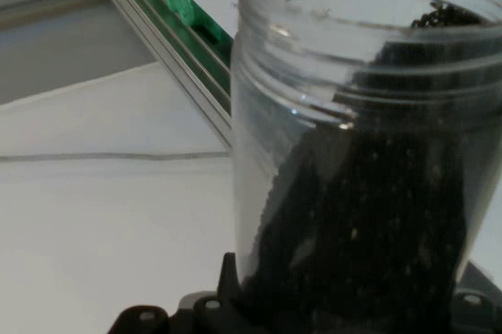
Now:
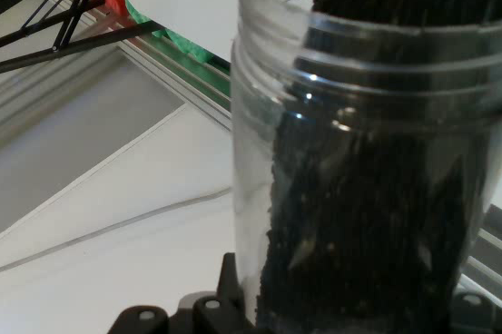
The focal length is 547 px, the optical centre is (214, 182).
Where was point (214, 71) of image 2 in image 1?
[197, 39]
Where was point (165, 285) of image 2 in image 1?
[85, 230]
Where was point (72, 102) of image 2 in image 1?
[38, 22]
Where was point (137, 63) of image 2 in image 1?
[119, 7]
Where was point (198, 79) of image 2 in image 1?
[178, 41]
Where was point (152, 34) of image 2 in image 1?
out of view
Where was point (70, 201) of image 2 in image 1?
[7, 118]
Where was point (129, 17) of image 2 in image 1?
out of view
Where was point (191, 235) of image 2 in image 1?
[125, 190]
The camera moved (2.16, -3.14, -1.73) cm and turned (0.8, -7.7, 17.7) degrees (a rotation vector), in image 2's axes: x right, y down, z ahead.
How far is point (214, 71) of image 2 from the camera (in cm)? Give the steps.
Match in image 1: (197, 39)
Lens distortion: small
Without the rotation = (197, 39) rotated by (-0.8, 7.7, -17.7) degrees = (228, 48)
Disparity in y = 48 - 71 = -23 px
Pixels from centre = 48 - 182 = -134 px
Depth = (focal length · move down - pixels from centre · move ahead) / disparity = (547 · (-3.14) - (-134) · (-1.73)) / (-23) = (-1717.58 - 231.82) / (-23) = -1949.4 / (-23) = 84.8 cm
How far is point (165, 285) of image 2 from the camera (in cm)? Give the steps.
Match in image 1: (85, 230)
Lens distortion: small
Without the rotation = (85, 230) rotated by (-0.8, 7.7, -17.7) degrees = (181, 262)
Disparity in y = 262 - 285 = -23 px
Pixels from centre = 262 - 182 = 80 px
Depth = (focal length · move down - pixels from centre · move ahead) / disparity = (547 · (-3.14) - 80 · (-1.73)) / (-23) = (-1717.58 - (-138.4)) / (-23) = -1579.18 / (-23) = 68.7 cm
